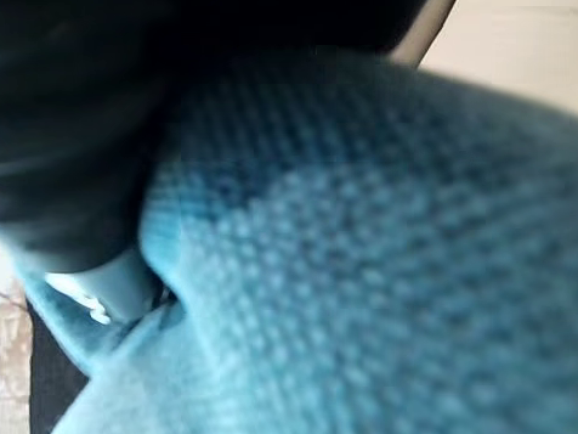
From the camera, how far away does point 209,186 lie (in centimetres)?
6.2

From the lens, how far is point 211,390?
6.0cm

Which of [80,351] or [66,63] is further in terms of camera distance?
[80,351]

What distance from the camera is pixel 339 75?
6.2 cm

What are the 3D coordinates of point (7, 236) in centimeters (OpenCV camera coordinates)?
(-5.0, 0.3, 6.3)

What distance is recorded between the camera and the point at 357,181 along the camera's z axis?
0.055m

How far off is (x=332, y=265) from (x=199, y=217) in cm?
2.4

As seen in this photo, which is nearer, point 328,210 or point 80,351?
point 328,210

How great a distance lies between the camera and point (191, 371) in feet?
0.212

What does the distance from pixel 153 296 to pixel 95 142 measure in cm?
4.0

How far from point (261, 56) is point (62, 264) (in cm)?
5.4

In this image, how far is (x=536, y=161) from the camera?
52mm

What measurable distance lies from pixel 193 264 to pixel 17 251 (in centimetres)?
3.6

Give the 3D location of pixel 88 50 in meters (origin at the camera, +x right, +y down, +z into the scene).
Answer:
(-0.027, -0.022, 0.050)

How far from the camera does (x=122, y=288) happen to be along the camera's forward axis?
7.9cm

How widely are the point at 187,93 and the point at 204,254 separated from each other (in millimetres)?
29

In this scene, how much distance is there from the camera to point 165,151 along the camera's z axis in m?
0.067

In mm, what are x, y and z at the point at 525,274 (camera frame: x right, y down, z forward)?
(27, 7, 47)

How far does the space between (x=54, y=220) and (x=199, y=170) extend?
0.027 metres

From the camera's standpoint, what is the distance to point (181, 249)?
0.064 meters

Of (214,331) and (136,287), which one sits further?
(136,287)
